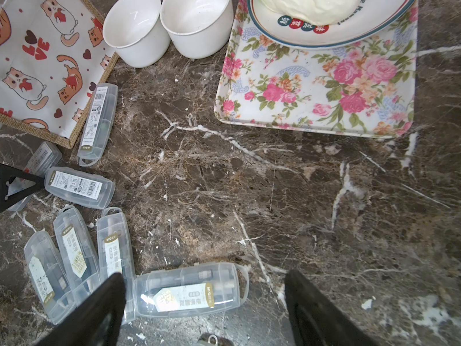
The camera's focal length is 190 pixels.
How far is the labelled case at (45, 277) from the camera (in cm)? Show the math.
True span ≈ 5.3 cm
Edges: (31, 283), (65, 271)
Span in the image = √((65 - 31)² + (283 - 271)²) = 36 px
Distance from the camera = focal length × true span / span in the image = 190 × 5.3 / 36 = 28.0 cm
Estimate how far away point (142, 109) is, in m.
0.324
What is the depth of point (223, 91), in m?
0.274
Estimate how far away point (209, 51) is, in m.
0.295
